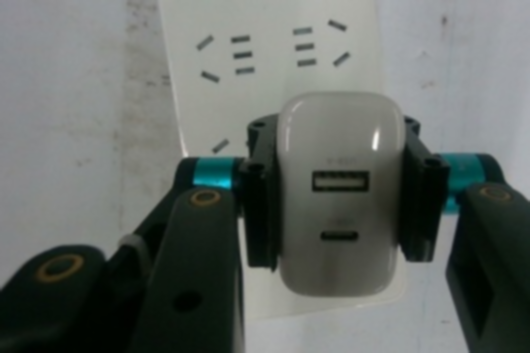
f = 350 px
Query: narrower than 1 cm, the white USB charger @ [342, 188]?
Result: No.
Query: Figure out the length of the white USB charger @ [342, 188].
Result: 6.0 cm.
